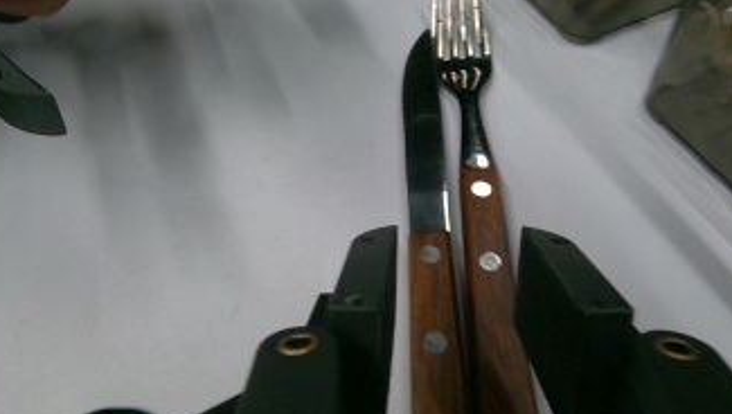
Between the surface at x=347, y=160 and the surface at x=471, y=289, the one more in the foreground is the surface at x=471, y=289.
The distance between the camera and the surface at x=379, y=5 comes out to 24.0 centimetres.
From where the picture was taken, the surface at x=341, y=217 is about 17.2 centimetres away.
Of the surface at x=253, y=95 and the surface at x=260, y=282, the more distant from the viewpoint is the surface at x=253, y=95.
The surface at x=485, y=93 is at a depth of 19.5 centimetres.
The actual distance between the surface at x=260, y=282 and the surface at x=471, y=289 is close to 6.9 centimetres.
